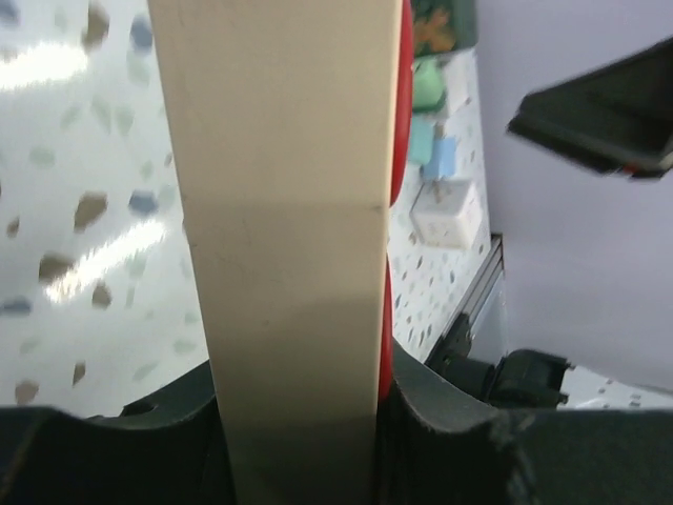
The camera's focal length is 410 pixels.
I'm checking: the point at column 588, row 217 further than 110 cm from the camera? No.
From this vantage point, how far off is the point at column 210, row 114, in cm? About 4.8 cm.
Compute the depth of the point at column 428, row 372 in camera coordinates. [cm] About 9.2 cm.
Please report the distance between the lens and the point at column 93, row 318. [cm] About 19.2 cm.
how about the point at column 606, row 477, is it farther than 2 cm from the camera Yes.
